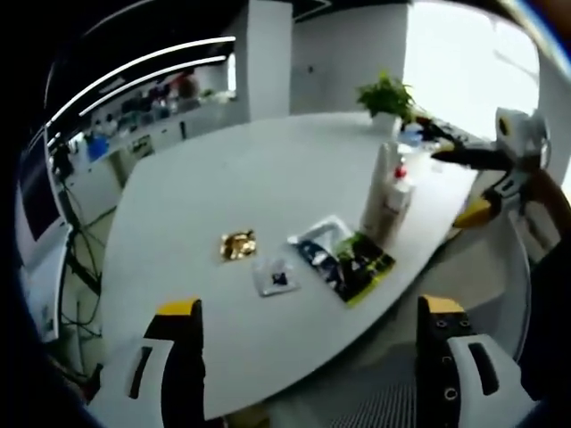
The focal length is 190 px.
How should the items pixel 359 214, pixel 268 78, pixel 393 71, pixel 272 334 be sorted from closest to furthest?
pixel 272 334
pixel 359 214
pixel 393 71
pixel 268 78

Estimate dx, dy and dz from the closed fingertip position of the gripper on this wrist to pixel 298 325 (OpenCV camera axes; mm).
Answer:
(-3, 87, 96)

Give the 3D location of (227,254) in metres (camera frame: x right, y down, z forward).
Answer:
(-0.128, 0.060, 0.305)

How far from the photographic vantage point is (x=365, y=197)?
0.436 meters

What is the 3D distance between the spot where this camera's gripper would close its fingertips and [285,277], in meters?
0.158

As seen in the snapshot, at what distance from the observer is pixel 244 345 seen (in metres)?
0.194

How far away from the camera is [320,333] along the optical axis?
210 mm

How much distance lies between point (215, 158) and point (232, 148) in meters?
0.099

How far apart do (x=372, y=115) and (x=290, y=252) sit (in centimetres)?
90.8

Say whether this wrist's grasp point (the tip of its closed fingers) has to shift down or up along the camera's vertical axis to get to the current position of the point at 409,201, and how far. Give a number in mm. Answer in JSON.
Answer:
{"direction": "up", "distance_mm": 81}

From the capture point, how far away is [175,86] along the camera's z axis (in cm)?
231.2

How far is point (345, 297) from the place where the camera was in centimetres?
24.8

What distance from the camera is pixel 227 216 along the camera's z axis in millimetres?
381

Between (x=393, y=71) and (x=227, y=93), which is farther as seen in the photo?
(x=227, y=93)

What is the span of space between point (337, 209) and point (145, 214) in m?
0.499

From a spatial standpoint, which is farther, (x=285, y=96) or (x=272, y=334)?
(x=285, y=96)

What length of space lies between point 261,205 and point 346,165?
1.018 feet

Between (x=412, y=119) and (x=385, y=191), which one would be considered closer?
(x=385, y=191)

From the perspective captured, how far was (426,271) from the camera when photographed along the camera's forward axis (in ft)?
0.910

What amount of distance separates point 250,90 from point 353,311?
275.1 cm

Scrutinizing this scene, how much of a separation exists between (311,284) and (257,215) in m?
0.190

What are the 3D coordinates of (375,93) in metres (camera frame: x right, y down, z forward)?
(0.397, -0.692, 0.814)

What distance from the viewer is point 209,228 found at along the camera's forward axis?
35.1 centimetres

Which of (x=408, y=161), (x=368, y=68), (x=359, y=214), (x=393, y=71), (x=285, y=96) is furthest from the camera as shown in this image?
(x=285, y=96)

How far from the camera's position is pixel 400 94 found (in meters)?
0.752

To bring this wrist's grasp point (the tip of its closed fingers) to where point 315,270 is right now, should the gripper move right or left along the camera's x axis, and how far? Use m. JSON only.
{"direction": "right", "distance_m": 0.022}

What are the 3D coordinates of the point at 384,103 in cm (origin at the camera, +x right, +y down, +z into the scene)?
(43.2, -61.3, 80.2)
